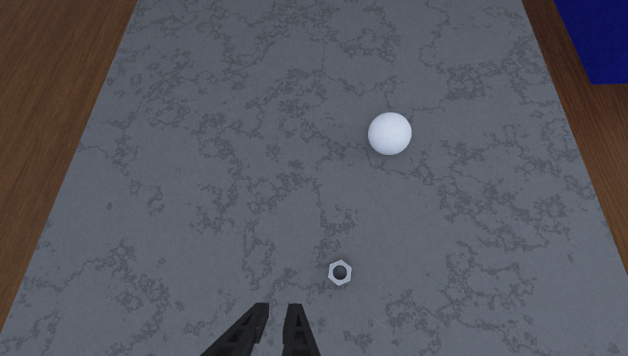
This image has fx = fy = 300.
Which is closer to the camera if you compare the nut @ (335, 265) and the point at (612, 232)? nut @ (335, 265)
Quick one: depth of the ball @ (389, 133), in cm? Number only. 38.1
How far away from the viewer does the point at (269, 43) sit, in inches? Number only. 21.3
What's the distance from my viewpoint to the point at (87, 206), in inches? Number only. 17.0
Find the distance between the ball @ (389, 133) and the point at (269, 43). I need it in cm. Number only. 29.8
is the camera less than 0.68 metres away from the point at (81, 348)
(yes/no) Yes
